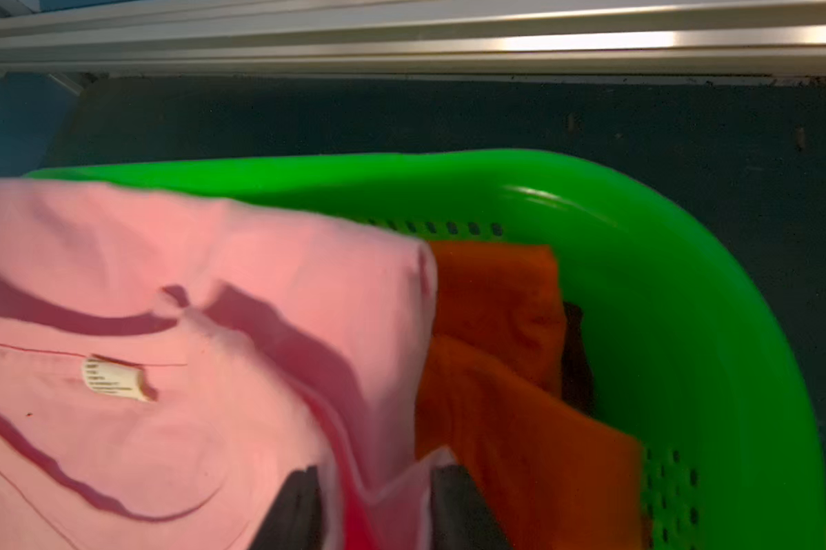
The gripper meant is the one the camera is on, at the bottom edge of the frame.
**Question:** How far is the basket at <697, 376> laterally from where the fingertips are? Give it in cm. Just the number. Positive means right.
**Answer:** 8.1

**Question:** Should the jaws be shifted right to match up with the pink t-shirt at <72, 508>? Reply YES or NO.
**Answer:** NO

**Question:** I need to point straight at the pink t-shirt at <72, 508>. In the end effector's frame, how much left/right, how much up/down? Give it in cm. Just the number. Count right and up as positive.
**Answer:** -12.1, -8.8

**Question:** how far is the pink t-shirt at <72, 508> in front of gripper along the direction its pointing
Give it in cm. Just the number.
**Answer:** 6.3

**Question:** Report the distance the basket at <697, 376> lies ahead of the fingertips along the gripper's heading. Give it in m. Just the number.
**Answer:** 0.026

